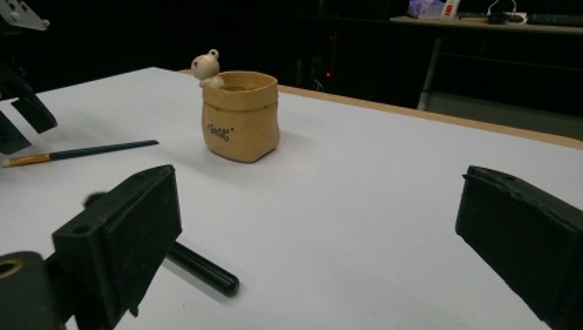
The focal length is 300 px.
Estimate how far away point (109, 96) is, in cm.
49.7
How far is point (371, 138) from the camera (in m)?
0.366
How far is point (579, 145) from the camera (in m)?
0.396
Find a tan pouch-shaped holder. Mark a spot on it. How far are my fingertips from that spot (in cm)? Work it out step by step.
Where the fingertips would meet: at (314, 182), depth ≈ 11.2 cm
Tan pouch-shaped holder: at (239, 106), depth ≈ 27.8 cm
Ahead = object depth - fingertip depth = 27.8 - 11.2 = 16.6 cm
Right of the fingertips ≈ -5.6 cm
Down from the fingertips ≈ -6.1 cm
Total distance = √(ahead² + right² + down²) = √(16.6² + (-5.6)² + (-6.1)²) = 18.6 cm
